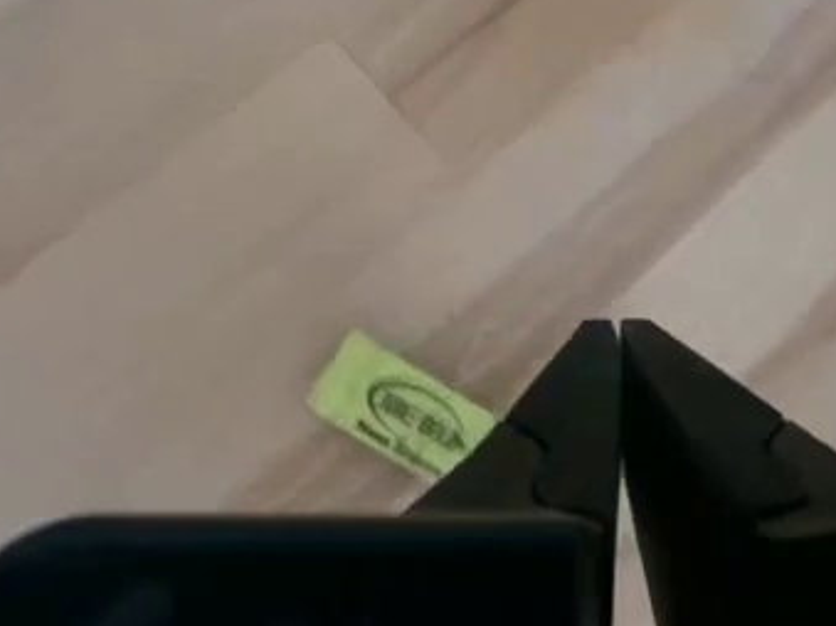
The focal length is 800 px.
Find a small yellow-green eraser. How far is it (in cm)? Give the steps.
Pixel: (376, 398)
Opposite edges: (377, 449), (424, 374)
Span in pixels = √((424 − 377)² + (449 − 374)²) = 89 px
Physical span ≈ 2.0 cm
Depth = focal length × physical span / span in pixels = 800 × 2.0 / 89 = 18.0 cm
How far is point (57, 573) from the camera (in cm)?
3.4
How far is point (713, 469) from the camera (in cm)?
6.4
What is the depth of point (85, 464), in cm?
16.7
